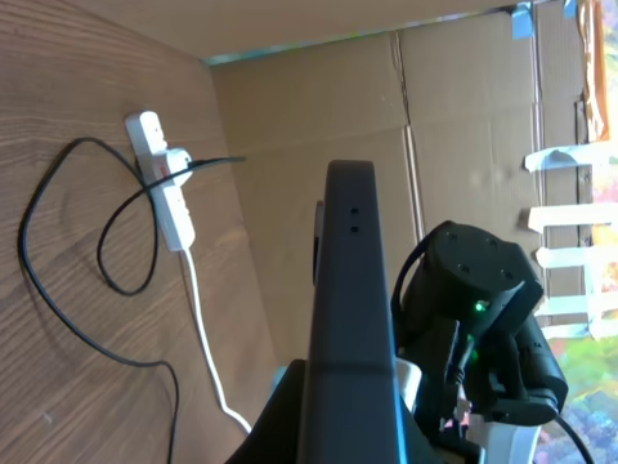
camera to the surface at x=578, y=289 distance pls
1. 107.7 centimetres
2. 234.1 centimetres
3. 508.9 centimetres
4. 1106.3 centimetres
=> 1
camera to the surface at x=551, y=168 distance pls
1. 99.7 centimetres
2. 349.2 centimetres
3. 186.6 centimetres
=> 1
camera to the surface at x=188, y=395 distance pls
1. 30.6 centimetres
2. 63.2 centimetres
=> 2
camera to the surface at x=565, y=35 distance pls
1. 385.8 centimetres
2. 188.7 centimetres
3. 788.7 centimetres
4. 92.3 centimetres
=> 4
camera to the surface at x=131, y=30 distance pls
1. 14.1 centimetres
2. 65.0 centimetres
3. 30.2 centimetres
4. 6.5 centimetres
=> 2
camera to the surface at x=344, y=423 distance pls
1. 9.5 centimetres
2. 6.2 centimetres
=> 2
